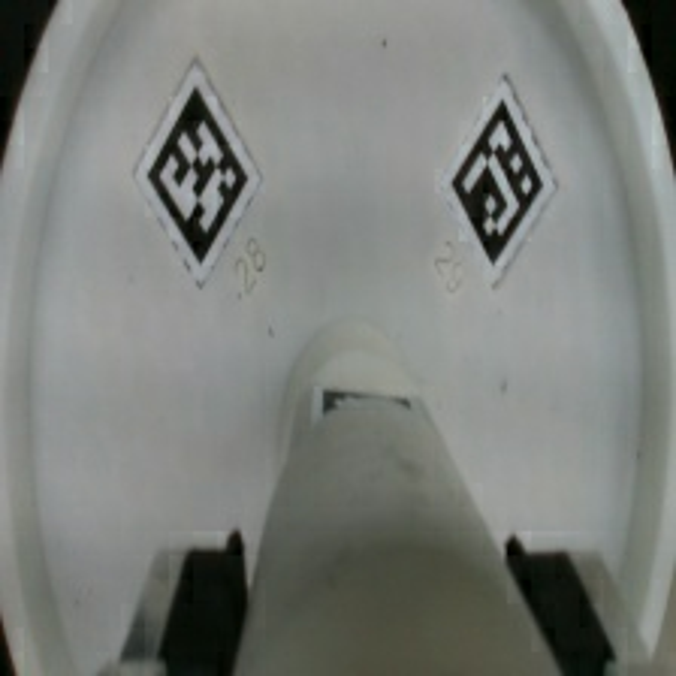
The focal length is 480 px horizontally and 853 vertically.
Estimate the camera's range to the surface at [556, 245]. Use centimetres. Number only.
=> 15.0
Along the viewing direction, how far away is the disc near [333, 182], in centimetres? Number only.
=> 14.1
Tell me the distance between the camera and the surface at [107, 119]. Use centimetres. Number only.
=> 13.3
